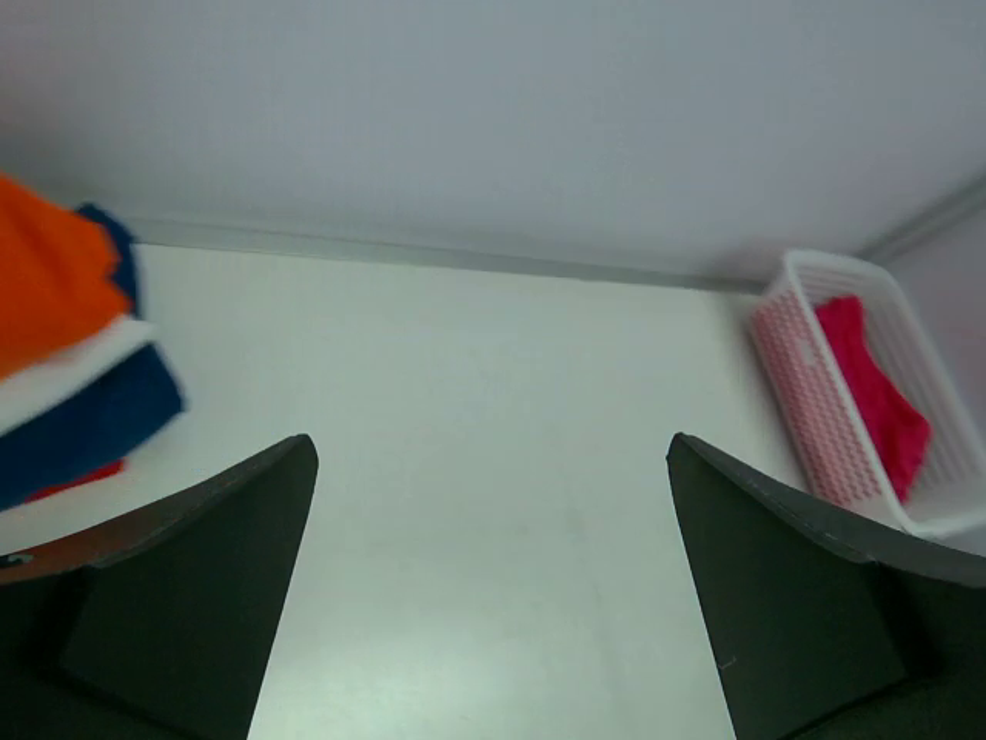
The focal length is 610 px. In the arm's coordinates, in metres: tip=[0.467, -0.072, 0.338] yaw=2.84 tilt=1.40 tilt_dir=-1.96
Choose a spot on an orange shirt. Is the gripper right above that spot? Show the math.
Orange shirt: at (45, 295)
Where the gripper would land: (261, 616)
Error right in the picture ≈ -0.144 m
Error up in the picture ≈ 0.128 m
Picture right, in the arm's axes = (cos(yaw), sin(yaw)) = (cos(2.84), sin(2.84)) = (-0.955, 0.297)
Picture up, in the arm's axes = (-sin(yaw), cos(yaw)) = (-0.297, -0.955)
Move = error right × picture right + error up × picture up = -0.144 × (-0.955, 0.297) + 0.128 × (-0.297, -0.955) = (0.100, -0.165) m
Goal = tip + move = (0.467, -0.072) + (0.100, -0.165) = (0.567, -0.237) m
Distance to move = √(0.100² + (-0.165)²) = 0.193 m
Lined up (within 0.02 m)? 0.193 ≥ 0.02, so no
